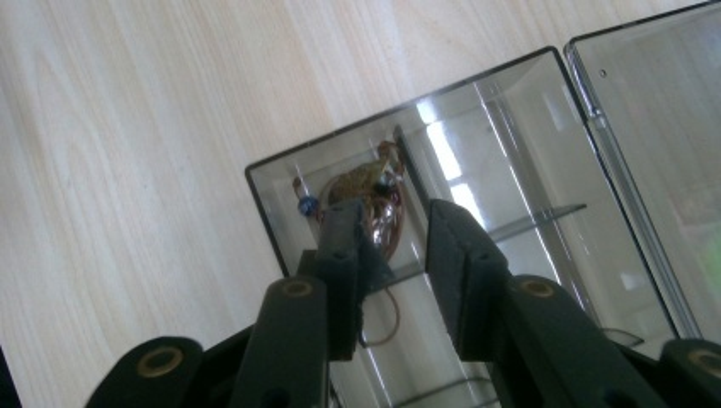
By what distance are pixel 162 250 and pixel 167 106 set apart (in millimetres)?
72

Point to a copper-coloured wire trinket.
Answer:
[364, 181]

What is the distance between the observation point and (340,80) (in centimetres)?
18.1

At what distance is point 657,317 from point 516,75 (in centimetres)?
13.0

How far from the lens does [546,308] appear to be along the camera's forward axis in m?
0.063

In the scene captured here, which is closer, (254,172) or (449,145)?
(254,172)

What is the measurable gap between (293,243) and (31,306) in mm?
133

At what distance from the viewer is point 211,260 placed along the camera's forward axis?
0.179 meters

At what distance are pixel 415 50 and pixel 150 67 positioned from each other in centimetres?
13.2

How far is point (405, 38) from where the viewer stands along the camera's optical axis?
18.1 centimetres

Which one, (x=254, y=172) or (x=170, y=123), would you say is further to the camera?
(x=170, y=123)

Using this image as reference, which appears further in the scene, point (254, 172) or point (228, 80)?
point (228, 80)

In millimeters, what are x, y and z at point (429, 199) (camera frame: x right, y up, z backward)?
(33, 2, -176)

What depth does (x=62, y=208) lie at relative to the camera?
0.182m

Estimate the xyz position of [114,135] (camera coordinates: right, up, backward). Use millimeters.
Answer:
(-122, 34, -183)

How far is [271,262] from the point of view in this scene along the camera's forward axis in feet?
0.586

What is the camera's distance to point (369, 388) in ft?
0.571

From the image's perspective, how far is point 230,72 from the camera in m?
0.183
